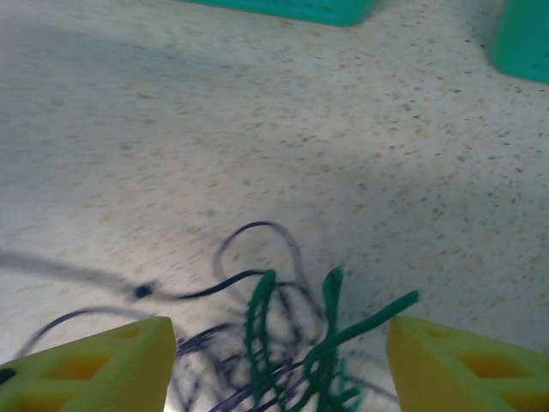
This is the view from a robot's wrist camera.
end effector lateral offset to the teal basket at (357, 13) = right: 4.3 centimetres
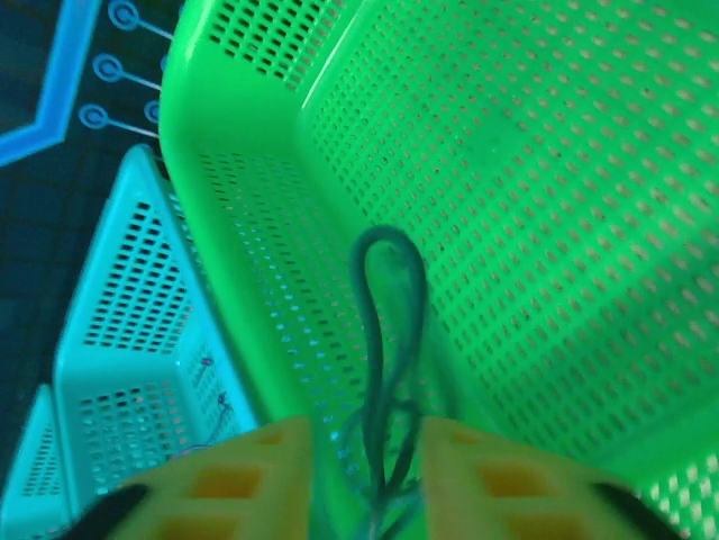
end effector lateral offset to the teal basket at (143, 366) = left: 21.5 centimetres
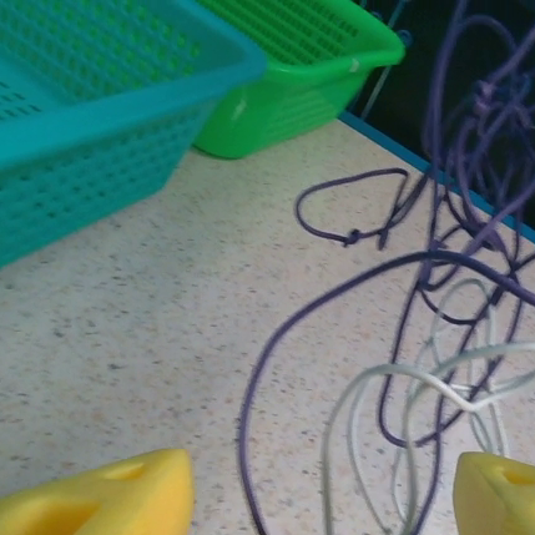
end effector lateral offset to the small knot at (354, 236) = right: 2.3 centimetres
